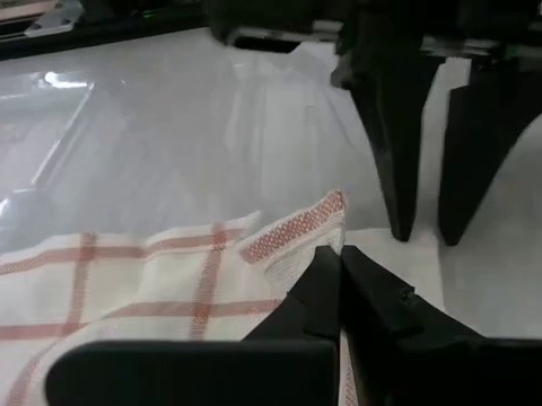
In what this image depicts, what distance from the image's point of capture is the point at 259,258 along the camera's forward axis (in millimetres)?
162

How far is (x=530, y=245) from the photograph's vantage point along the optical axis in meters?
0.15

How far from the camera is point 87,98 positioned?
323 mm

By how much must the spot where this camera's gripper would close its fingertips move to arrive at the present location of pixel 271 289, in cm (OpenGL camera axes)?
(-1.9, -1.6, -4.7)

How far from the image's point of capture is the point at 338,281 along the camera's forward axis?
8.0 centimetres

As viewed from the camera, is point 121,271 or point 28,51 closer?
point 121,271

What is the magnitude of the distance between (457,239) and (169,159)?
177mm

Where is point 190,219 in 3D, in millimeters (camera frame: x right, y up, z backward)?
(-43, -9, -202)

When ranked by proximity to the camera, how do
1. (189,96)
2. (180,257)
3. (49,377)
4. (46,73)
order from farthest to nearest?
(46,73)
(189,96)
(180,257)
(49,377)

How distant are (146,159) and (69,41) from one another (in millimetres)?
245

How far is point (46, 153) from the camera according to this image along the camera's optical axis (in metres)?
0.28

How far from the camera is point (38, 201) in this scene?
241 mm

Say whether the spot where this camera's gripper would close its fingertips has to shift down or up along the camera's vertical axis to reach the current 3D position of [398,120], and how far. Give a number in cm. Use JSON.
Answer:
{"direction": "up", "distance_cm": 5.2}

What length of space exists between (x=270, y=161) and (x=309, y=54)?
0.13 m

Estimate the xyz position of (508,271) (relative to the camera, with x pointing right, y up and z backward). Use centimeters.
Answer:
(9.8, -2.8, -14.1)

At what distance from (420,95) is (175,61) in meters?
0.27

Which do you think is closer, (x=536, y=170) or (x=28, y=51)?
(x=536, y=170)

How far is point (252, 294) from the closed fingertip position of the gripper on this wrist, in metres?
0.06

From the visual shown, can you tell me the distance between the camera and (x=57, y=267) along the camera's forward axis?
0.18 m

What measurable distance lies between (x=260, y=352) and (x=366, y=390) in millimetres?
51

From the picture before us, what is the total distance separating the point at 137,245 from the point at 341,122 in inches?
5.52

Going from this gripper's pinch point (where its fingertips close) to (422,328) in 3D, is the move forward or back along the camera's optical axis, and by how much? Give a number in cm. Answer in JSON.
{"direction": "back", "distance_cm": 5.0}

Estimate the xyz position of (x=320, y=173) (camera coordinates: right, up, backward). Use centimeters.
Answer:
(2.8, 1.7, -20.5)

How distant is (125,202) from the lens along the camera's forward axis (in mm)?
222

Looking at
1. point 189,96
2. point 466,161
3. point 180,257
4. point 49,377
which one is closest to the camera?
point 49,377

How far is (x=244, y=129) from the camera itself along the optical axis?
0.25 m

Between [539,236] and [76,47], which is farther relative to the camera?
[76,47]
